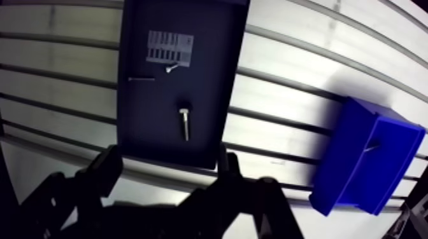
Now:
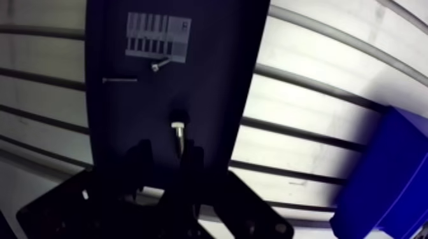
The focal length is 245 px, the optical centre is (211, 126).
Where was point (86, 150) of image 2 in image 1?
[109, 137]
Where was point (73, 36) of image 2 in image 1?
[103, 46]
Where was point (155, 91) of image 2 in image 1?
[167, 88]
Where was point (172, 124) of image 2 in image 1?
[180, 110]
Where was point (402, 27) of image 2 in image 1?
[354, 34]
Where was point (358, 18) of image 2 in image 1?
[316, 30]
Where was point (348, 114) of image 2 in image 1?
[314, 104]
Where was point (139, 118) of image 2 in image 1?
[155, 108]
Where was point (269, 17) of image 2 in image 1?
[246, 33]
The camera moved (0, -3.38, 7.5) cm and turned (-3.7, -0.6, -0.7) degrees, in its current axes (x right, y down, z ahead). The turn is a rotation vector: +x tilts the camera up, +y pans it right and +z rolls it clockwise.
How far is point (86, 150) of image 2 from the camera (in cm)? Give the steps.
Same point in image 1: (109, 137)
Lens distortion: too large to triangulate
Depth ≈ 24.3 cm
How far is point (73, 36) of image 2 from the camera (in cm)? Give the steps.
Same point in image 1: (103, 46)
Lens distortion: too large to triangulate
Depth ≈ 18.5 cm
